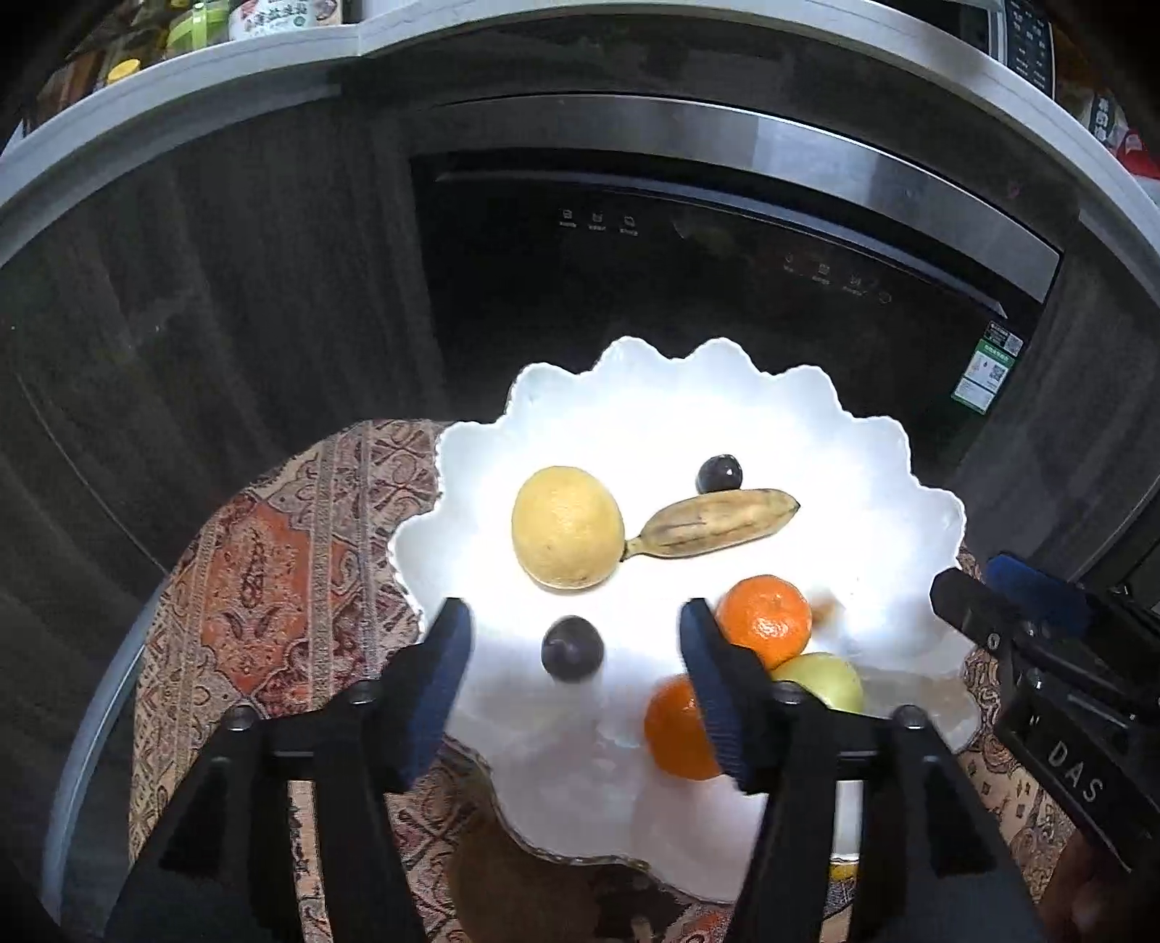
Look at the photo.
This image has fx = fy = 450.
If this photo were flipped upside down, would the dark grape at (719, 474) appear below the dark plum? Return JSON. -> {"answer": "yes"}
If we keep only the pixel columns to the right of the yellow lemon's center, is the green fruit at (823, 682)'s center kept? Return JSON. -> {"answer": "yes"}
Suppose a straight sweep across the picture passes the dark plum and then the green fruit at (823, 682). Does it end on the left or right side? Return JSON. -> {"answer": "right"}
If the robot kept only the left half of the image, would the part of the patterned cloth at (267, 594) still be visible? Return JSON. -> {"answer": "yes"}
